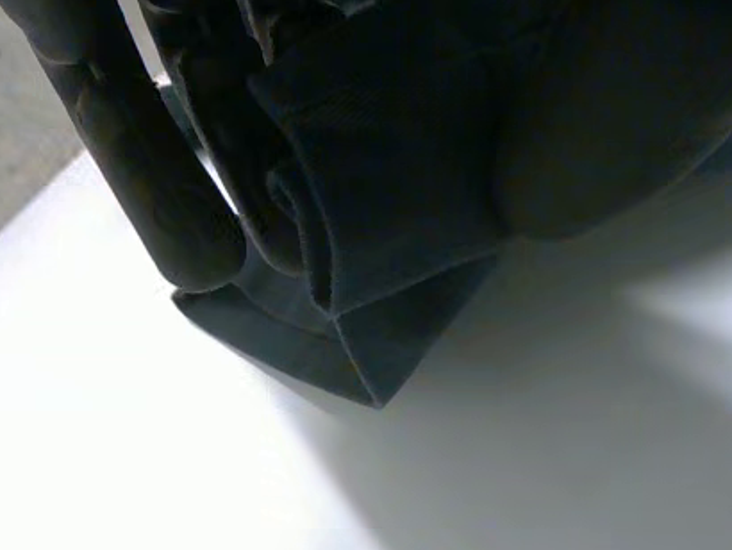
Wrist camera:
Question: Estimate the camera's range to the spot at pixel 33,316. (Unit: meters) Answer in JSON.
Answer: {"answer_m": 0.49}

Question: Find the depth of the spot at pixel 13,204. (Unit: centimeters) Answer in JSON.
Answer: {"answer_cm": 62}

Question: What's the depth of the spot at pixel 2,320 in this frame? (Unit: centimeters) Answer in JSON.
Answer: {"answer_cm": 51}

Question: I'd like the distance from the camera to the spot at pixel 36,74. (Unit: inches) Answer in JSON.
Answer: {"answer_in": 23}

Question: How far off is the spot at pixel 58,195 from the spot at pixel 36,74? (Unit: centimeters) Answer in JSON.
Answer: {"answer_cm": 10}

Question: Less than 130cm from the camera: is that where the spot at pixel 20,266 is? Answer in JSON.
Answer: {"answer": true}

